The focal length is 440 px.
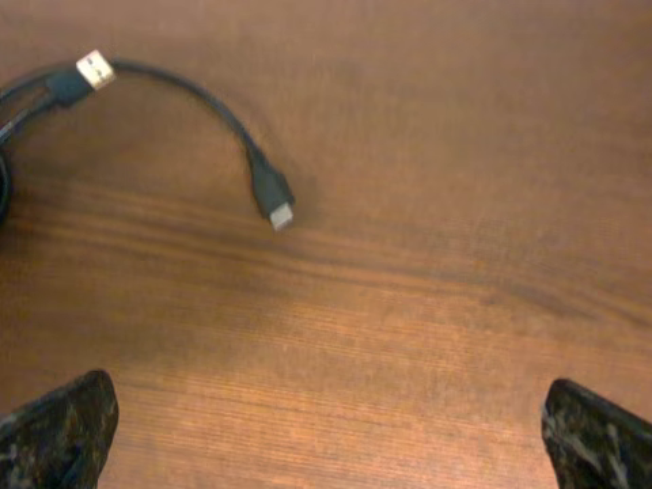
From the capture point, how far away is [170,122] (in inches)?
11.30

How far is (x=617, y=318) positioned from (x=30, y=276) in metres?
0.33

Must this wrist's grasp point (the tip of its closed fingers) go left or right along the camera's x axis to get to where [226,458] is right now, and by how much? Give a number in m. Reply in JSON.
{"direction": "left", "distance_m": 0.049}

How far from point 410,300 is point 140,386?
5.87 inches

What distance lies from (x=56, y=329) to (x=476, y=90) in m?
0.31

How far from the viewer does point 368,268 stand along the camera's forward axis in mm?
257

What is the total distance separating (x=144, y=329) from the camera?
232mm

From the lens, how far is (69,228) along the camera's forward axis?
0.25 meters

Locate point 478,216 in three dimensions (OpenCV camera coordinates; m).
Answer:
(0.097, -0.018, 0.278)

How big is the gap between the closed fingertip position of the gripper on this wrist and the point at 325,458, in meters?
0.14

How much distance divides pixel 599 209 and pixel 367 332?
18.1cm

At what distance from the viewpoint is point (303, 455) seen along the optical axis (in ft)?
0.70

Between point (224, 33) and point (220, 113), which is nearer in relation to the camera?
point (220, 113)

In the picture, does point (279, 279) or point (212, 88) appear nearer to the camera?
point (279, 279)

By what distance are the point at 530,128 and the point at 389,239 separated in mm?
143

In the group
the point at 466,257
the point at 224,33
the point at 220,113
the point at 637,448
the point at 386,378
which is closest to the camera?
the point at 637,448

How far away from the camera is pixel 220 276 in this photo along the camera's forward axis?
24.7cm

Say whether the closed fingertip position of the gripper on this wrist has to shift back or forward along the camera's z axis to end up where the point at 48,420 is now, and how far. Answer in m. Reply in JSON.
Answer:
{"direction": "back", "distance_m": 0.022}

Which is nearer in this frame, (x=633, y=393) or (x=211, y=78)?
(x=633, y=393)

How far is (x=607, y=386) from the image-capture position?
0.24 meters

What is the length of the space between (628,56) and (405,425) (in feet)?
1.14

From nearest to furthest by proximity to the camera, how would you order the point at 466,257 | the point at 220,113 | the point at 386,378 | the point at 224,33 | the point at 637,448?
the point at 637,448, the point at 386,378, the point at 466,257, the point at 220,113, the point at 224,33

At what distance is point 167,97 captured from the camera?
29.5 cm

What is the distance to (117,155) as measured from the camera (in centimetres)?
27.3

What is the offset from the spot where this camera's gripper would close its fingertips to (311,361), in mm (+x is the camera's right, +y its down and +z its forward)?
(-9, 27, 138)

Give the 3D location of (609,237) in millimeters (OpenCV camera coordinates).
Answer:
(183, -5, 280)

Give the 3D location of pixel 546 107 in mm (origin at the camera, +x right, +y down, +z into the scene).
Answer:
(164, -101, 322)
